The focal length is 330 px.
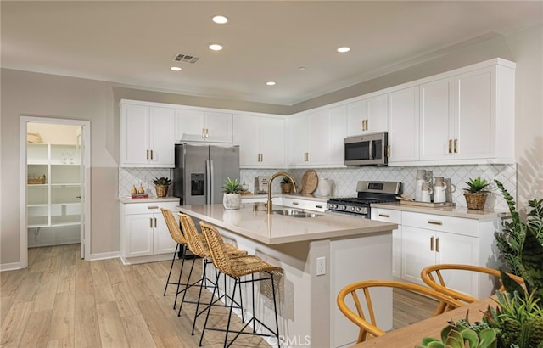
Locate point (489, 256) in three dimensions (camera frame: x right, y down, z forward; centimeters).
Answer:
(202, 77, 308)

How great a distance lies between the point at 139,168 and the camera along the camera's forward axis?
5250mm

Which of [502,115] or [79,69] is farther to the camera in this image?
[79,69]

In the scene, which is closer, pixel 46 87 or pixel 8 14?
pixel 8 14

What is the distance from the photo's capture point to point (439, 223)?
3301mm

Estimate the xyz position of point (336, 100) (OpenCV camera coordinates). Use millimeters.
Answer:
(1078, -1218, 5523)

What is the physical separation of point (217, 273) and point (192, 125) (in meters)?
2.85

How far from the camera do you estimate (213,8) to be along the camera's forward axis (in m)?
2.88

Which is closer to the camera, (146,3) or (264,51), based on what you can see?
(146,3)

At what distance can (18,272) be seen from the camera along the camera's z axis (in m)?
4.38

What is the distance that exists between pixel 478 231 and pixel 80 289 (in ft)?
13.6

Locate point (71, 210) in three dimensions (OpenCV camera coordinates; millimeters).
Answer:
(-3798, 702, 6324)

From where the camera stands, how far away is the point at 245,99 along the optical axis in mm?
6273

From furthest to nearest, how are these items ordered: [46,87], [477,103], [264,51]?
[46,87], [264,51], [477,103]

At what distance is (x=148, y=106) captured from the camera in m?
5.02

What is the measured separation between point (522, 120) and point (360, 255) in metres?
2.27

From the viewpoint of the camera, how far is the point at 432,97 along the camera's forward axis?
3678mm

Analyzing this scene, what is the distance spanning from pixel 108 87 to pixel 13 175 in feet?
5.81

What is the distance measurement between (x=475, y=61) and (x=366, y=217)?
2090mm

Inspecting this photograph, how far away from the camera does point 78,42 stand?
3607mm

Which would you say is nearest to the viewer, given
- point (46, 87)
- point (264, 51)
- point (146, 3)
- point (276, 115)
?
point (146, 3)

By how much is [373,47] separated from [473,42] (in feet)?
3.38

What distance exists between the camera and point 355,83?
16.8ft
